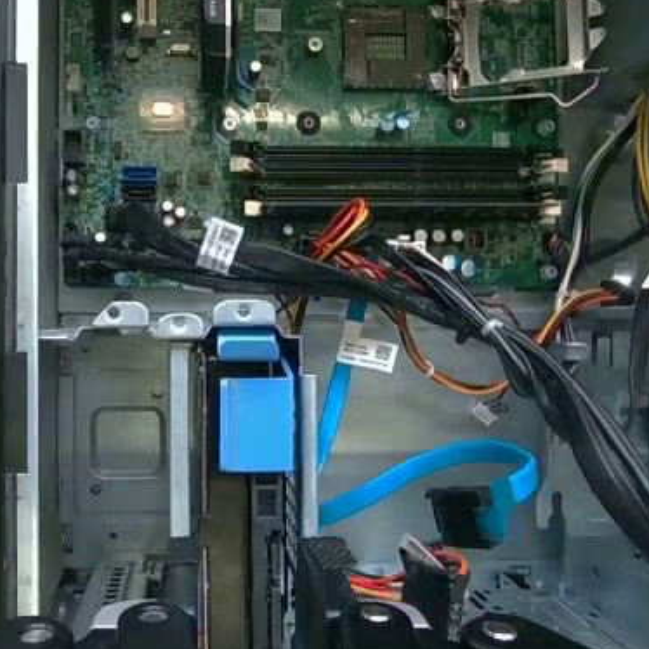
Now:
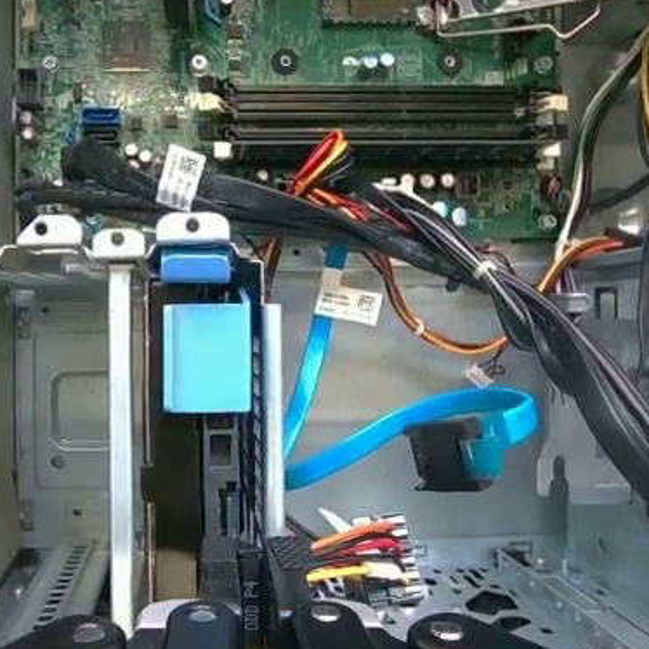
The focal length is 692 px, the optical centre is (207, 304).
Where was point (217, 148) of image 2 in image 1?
[248, 206]
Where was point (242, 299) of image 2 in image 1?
[285, 372]
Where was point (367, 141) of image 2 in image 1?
[384, 201]
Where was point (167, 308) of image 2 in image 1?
[223, 381]
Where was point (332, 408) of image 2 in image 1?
[349, 440]
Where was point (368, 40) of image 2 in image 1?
[385, 104]
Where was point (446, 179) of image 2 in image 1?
[456, 234]
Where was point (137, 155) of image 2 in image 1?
[173, 210]
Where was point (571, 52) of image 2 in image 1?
[572, 114]
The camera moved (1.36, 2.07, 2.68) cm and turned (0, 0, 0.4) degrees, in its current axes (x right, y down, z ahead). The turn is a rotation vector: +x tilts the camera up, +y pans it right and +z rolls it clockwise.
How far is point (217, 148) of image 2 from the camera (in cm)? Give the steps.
In image 1: (248, 206)
Lens distortion: small
Corrected for the turn = (248, 206) rotated by (0, 0, -0.4) degrees = (247, 206)
Disparity in y = 206 - 148 = 58 px
Pixels from centre = 206 - 304 = -98 px
Depth = (focal length * move down - pixels from centre * move ahead) / disparity = (692 * 2.07 - (-98) * 2.68) / 58 = (1432.44 - (-262.64)) / 58 = 1695.08 / 58 = 29.2 cm
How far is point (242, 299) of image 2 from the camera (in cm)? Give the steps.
In image 1: (285, 372)
Lens distortion: small
Corrected for the turn = (285, 372) rotated by (0, 0, -0.4) degrees = (285, 371)
Disparity in y = 371 - 299 = 72 px
Pixels from centre = 371 - 304 = 67 px
Depth = (focal length * move down - pixels from centre * move ahead) / disparity = (692 * 2.07 - 67 * 2.68) / 72 = (1432.44 - 179.56) / 72 = 1252.88 / 72 = 17.4 cm
